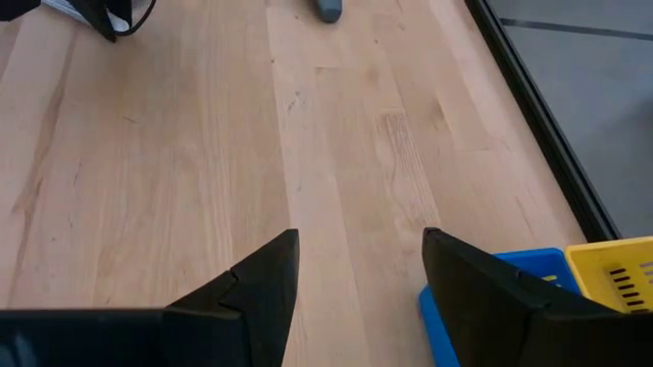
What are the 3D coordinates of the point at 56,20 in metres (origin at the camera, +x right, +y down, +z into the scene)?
(-0.269, -0.163, 0.323)

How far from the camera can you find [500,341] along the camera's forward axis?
0.066 m

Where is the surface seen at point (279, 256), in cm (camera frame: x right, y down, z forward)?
(-1.2, 1.8, 8.2)

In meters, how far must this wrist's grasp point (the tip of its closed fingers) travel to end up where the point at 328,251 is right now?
0.166

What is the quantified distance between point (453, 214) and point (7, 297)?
0.346 m

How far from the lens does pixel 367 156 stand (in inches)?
12.75

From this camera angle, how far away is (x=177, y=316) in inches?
1.48

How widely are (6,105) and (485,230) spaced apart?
43.3cm

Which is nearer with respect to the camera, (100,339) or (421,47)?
(100,339)

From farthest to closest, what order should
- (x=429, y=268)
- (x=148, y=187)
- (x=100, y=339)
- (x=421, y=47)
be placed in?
(x=421, y=47)
(x=148, y=187)
(x=429, y=268)
(x=100, y=339)

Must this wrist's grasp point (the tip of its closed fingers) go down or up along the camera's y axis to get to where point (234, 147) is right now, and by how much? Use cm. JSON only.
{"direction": "up", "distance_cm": 5.3}

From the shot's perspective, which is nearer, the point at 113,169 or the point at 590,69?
the point at 113,169

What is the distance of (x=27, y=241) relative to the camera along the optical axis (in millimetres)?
230

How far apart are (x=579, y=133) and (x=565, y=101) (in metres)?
0.218

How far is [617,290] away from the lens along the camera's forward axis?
11.87 inches

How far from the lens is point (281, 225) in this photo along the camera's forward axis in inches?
10.76

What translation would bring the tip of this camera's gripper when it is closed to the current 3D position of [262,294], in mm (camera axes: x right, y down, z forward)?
(-24, 4, -42)

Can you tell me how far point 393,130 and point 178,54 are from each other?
0.772ft

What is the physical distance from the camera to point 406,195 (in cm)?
31.2

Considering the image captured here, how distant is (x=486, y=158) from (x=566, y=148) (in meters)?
0.095

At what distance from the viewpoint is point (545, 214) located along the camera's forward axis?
33.5cm

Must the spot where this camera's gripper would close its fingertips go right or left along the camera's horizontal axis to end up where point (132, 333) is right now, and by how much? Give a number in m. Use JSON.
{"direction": "left", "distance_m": 0.031}

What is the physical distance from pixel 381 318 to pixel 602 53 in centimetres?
272.4

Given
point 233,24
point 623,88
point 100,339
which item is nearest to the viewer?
point 100,339

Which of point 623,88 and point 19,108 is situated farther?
point 623,88

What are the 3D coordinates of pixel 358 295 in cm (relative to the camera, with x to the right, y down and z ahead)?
(2.4, 8.7, 26.0)

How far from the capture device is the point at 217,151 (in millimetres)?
294
